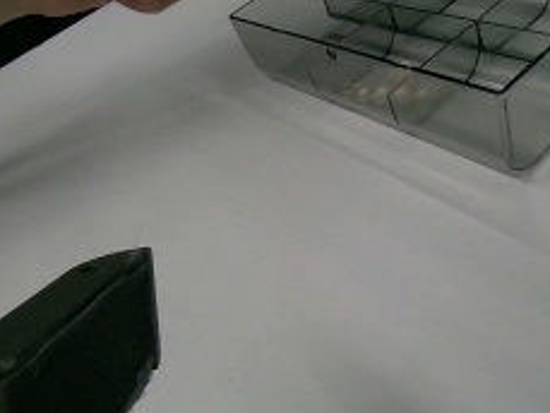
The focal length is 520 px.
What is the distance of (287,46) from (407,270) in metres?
0.135

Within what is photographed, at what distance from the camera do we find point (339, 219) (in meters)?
0.224

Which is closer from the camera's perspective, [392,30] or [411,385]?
[411,385]

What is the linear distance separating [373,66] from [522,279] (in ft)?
0.340

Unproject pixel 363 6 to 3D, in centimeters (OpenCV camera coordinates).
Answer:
(5.1, -11.3, 29.5)

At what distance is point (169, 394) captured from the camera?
0.201 metres

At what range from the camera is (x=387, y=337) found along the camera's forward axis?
176mm

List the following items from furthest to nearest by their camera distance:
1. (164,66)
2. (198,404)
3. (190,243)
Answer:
(164,66) → (190,243) → (198,404)

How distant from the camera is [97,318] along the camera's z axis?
74 millimetres

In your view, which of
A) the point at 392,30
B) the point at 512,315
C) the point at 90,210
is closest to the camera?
the point at 512,315

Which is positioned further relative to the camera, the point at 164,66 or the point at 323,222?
the point at 164,66

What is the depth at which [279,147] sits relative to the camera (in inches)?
10.90

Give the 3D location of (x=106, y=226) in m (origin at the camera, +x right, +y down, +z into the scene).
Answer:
(-0.088, 0.011, 0.294)

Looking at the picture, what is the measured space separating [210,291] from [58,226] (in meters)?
0.130

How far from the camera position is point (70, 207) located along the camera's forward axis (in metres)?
0.323

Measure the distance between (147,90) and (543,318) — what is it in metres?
0.316

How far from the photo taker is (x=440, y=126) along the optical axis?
0.682ft

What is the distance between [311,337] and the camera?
0.190 m

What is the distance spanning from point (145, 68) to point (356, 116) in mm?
214

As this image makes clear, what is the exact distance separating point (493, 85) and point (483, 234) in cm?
8.6

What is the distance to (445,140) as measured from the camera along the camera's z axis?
0.216 metres

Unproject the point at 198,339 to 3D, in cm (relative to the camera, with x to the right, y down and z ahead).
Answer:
(-3.0, 5.4, 21.3)

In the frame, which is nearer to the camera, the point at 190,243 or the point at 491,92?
the point at 491,92
